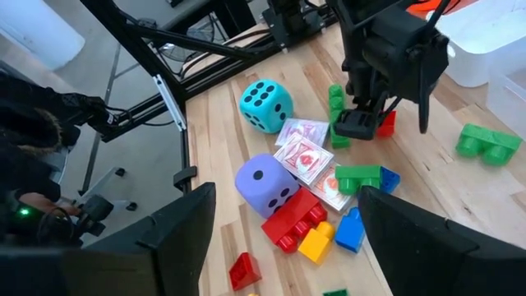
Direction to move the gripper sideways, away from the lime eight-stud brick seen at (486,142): left.
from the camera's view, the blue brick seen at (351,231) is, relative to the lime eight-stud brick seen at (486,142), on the left.
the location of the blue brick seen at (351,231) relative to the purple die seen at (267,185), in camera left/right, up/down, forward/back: 11.6 cm right, 5.9 cm down and 3.6 cm back
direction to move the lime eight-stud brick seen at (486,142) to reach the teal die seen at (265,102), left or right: left
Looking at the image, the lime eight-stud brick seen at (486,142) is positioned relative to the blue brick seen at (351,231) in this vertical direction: up.
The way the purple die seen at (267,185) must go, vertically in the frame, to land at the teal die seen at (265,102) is up.
